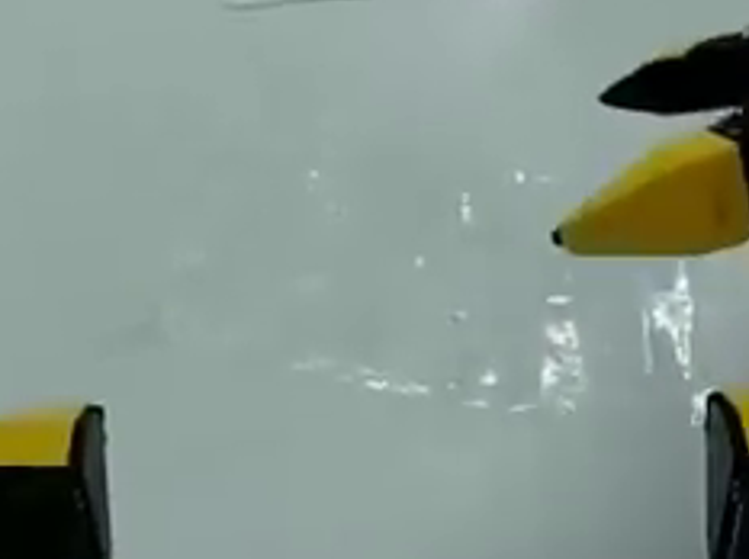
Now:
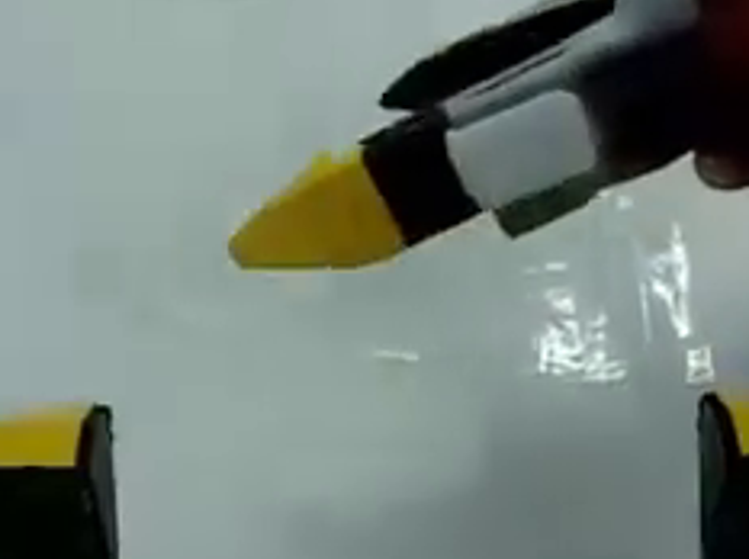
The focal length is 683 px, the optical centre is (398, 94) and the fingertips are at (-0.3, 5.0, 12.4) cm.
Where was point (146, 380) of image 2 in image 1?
[144, 385]
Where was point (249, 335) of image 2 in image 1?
[249, 343]
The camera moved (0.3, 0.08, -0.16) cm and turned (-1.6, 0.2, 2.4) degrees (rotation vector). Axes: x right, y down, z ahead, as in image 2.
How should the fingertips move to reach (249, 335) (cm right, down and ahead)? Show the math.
In image 1: (249, 343)
Lens distortion: too large to triangulate
Depth: about 26.0 cm
Right of the camera: about -6.1 cm
Down from the camera: about 9.8 cm
Offset = (right, down, depth) - fingertips = (-6.1, 9.8, 26.0) - (-0.3, 5.0, 12.4) = (-5.8, 4.8, 13.6) cm
Would the fingertips close on that exact spot? no
